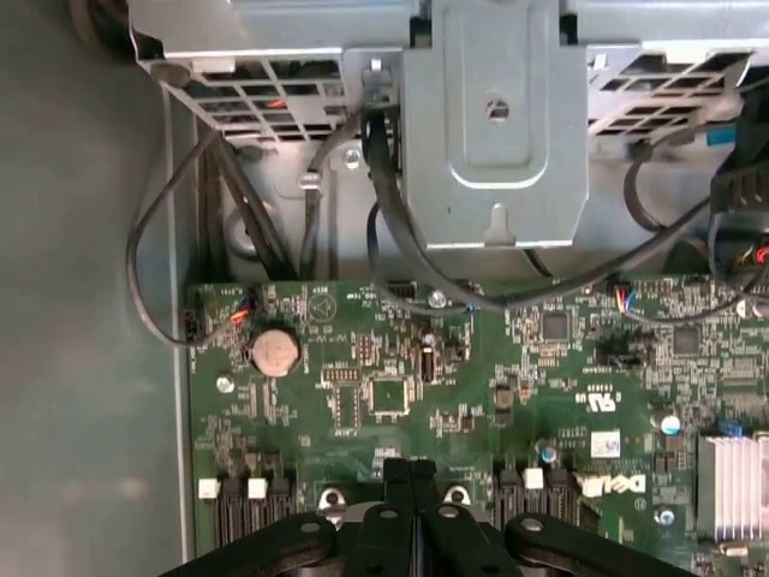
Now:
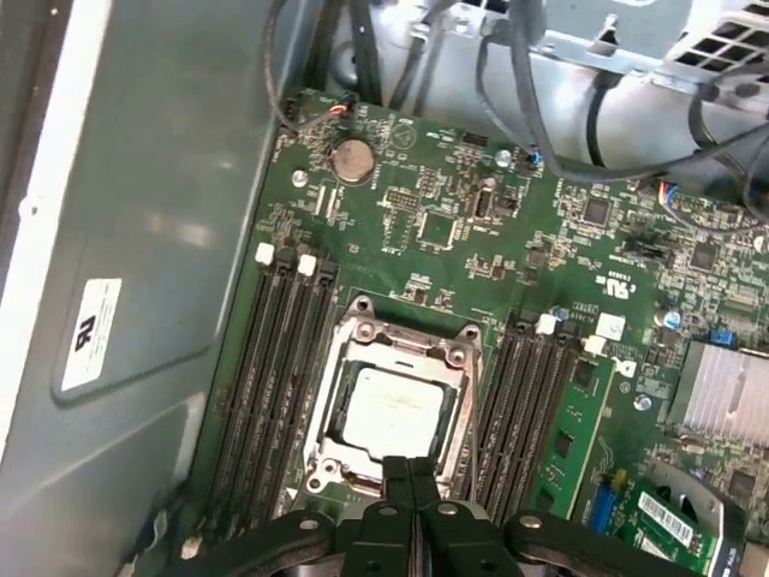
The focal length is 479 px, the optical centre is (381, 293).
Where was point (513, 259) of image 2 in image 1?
[479, 403]
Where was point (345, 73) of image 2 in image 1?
[244, 245]
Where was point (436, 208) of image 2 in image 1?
[380, 374]
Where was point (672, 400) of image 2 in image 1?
[696, 503]
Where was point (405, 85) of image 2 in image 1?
[311, 242]
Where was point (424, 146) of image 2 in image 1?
[348, 310]
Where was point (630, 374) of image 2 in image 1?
[641, 488]
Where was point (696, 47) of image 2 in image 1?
[611, 125]
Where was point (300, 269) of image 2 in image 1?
[252, 495]
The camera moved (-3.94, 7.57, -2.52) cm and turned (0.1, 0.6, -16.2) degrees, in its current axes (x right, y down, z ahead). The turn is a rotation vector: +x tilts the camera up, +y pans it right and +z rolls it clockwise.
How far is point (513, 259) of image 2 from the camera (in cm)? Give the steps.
In image 1: (479, 403)
Lens distortion: small
Corrected for the turn = (479, 403) rotated by (-0.1, -0.6, 16.2) degrees = (439, 426)
Shift in y = 426 - 259 = 167 px
Pixels from centre = 426 - 293 = 133 px
Depth = (focal length · move down - pixels from centre · move ahead) / shift = (479 · 7.57 - 133 · (-2.52)) / 167 = (3626.03 - (-335.16)) / 167 = 3961.19 / 167 = 23.7 cm
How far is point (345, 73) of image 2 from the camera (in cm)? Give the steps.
In image 1: (244, 245)
Lens distortion: small
Corrected for the turn = (244, 245) rotated by (-0.1, -0.6, 16.2) degrees = (257, 209)
Shift in y = 209 - 73 = 136 px
Pixels from centre = 209 - 293 = -84 px
Depth = (focal length · move down - pixels from centre · move ahead) / shift = (479 · 7.57 - (-84) · (-2.52)) / 136 = (3626.03 - 211.68) / 136 = 3414.35 / 136 = 25.1 cm
